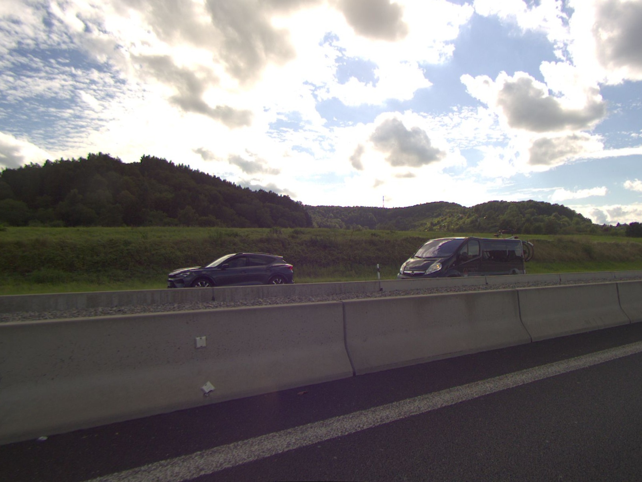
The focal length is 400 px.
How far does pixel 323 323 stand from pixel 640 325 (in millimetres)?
6900

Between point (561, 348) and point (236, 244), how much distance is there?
70.9 feet

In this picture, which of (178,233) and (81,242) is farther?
(178,233)

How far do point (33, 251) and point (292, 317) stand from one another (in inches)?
804

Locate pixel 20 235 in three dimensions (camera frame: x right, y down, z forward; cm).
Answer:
(-1531, -24, 1993)

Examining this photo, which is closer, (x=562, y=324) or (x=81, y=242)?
(x=562, y=324)

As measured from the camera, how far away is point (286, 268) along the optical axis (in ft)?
47.0

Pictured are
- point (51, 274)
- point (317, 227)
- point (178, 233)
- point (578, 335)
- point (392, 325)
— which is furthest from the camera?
point (317, 227)

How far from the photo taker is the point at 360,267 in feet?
91.6

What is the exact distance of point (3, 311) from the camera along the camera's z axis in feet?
16.2

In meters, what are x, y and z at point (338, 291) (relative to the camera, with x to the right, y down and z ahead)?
(0.34, 0.92, 7.55)

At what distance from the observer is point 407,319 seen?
525 cm

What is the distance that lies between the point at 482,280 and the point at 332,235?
20.5 meters

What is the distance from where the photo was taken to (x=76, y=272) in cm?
1934

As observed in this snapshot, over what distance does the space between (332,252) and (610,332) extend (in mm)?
21923

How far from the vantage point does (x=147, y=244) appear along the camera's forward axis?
2258 cm

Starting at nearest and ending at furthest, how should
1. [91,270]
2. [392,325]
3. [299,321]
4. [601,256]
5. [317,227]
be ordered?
[299,321]
[392,325]
[91,270]
[317,227]
[601,256]

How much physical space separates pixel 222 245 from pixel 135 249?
5259 millimetres

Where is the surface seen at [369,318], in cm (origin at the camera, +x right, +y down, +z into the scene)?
(60, 93, 490)

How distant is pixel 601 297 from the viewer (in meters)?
8.09

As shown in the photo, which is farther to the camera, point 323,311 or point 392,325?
point 392,325

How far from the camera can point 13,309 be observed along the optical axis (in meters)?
5.00

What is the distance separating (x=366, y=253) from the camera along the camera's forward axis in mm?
29932
